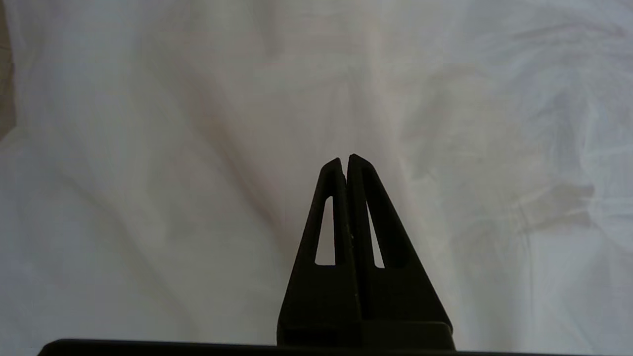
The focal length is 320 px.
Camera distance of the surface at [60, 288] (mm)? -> 149 mm
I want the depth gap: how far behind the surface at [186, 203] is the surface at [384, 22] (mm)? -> 55 mm
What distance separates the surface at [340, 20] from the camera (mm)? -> 182 mm
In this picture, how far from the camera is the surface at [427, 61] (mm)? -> 213 mm
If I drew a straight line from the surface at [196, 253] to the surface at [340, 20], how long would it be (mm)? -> 147 mm
